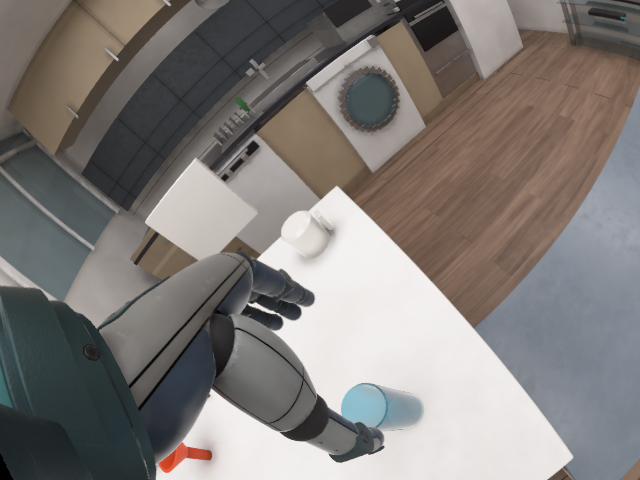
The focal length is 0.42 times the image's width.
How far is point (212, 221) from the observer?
3.740 ft

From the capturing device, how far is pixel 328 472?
0.336 meters

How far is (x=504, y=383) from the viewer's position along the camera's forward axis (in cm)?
27.3

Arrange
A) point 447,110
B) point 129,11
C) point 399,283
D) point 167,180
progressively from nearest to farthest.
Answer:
point 399,283
point 129,11
point 447,110
point 167,180

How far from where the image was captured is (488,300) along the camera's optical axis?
100.2 centimetres

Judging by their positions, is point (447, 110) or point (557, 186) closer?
point (557, 186)

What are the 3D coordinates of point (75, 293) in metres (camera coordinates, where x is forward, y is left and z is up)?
(1.236, 1.633, -0.357)

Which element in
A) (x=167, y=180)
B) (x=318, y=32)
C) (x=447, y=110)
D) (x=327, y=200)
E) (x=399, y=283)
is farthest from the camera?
(x=167, y=180)

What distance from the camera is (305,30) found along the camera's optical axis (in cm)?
201.9

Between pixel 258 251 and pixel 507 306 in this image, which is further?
pixel 258 251

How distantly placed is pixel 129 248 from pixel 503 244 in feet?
9.137

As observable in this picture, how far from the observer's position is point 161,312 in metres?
0.062

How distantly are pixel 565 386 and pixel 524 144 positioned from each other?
1475 mm

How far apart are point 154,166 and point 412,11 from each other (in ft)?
8.083

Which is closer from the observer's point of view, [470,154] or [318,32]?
[470,154]

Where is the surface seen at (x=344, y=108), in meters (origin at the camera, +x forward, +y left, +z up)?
(1.671, -0.167, 0.896)

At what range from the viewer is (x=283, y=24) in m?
1.712

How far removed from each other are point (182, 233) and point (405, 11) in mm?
2073

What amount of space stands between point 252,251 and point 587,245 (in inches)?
81.67

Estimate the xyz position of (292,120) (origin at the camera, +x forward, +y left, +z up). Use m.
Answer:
(1.662, 0.184, 0.798)

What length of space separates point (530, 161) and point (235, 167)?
1813 mm

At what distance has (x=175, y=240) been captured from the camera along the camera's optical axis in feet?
3.678

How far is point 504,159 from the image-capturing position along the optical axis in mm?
1314
